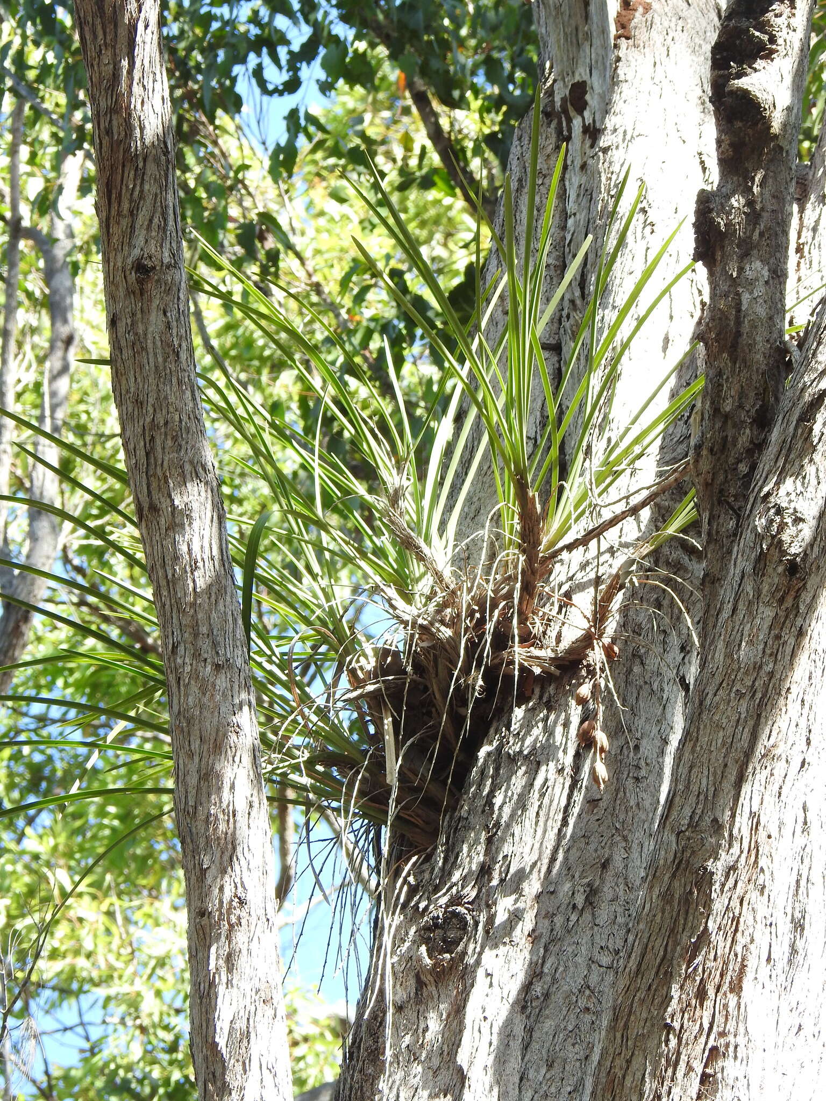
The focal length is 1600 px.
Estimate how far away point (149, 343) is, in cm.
188.5
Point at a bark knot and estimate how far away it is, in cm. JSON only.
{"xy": [443, 937], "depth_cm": 198.7}
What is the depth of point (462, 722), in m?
2.17
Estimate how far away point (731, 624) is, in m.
1.75
